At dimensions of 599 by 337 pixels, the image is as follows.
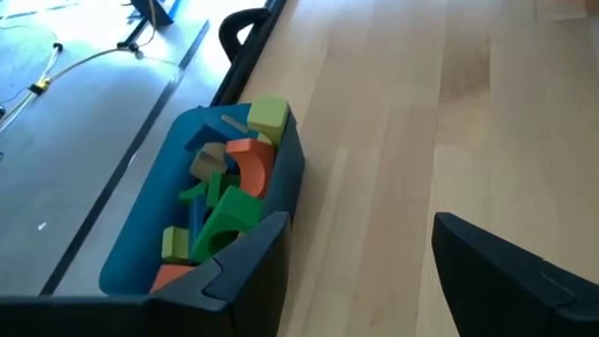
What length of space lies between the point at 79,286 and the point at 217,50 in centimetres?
147.0

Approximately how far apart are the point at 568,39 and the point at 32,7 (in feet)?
14.962

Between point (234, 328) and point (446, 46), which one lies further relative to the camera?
point (446, 46)

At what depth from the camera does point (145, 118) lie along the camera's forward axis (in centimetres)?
213.7

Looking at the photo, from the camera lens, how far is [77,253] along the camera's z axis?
5.553 ft

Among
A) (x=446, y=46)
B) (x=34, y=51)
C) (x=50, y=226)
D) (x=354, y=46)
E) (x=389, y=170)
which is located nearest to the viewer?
(x=389, y=170)

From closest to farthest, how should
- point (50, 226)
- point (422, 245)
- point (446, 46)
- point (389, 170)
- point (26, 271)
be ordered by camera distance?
point (422, 245)
point (389, 170)
point (446, 46)
point (26, 271)
point (50, 226)

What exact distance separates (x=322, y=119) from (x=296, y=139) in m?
0.069

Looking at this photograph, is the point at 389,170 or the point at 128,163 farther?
the point at 128,163

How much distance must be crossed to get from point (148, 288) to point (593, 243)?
346mm

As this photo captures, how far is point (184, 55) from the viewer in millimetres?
2403

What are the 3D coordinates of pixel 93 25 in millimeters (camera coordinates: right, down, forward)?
(-1659, -1159, 3106)

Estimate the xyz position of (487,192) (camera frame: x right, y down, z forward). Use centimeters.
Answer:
(15.4, 2.0, 30.0)

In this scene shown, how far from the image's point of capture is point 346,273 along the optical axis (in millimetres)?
302

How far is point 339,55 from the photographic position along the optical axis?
0.466 metres

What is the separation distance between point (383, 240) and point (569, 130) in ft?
0.607

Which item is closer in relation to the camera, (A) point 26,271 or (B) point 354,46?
(B) point 354,46

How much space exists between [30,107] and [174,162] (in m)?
2.858

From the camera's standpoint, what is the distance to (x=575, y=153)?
29.5cm

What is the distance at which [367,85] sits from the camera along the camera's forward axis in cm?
41.8

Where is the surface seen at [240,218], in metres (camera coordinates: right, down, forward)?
(-0.043, 0.037, 0.282)

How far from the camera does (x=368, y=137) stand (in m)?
0.376

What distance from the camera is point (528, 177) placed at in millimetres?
296
